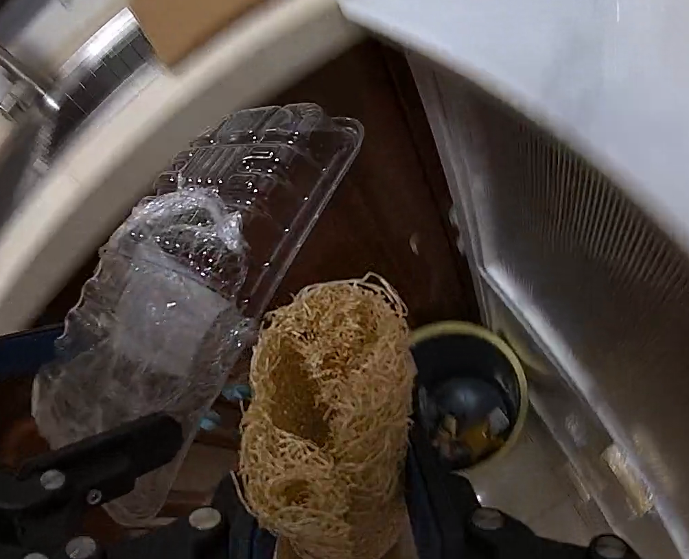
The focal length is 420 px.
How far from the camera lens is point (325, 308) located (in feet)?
0.322

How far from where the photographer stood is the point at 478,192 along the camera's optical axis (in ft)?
1.060

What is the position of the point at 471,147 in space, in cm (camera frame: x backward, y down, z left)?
(-27.4, -9.3, -8.8)

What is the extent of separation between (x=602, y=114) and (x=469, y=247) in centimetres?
31.2

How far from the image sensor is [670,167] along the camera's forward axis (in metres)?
0.095

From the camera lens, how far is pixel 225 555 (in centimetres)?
6.5

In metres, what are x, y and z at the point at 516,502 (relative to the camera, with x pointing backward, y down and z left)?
(-0.663, 0.411, -0.328)

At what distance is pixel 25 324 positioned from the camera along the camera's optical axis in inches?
10.18

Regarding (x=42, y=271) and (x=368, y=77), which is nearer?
(x=42, y=271)

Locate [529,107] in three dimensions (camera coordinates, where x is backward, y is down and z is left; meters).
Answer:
(-0.126, -0.061, -0.063)

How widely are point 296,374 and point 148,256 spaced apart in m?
0.083

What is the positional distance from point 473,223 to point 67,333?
33.6 centimetres

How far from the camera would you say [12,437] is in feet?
1.124

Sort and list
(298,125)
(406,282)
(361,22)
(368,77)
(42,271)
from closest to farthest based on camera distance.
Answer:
1. (298,125)
2. (361,22)
3. (42,271)
4. (368,77)
5. (406,282)

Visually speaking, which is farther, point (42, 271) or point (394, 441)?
point (42, 271)

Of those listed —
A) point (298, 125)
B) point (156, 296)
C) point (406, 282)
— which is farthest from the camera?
point (406, 282)

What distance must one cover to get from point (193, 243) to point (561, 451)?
73.7 centimetres

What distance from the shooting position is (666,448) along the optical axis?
22.4 centimetres

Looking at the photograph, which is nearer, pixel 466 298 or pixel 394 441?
pixel 394 441

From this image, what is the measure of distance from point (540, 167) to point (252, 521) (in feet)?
0.723

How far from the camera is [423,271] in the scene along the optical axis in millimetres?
532

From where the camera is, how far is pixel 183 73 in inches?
9.22

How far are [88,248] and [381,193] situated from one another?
0.262 meters
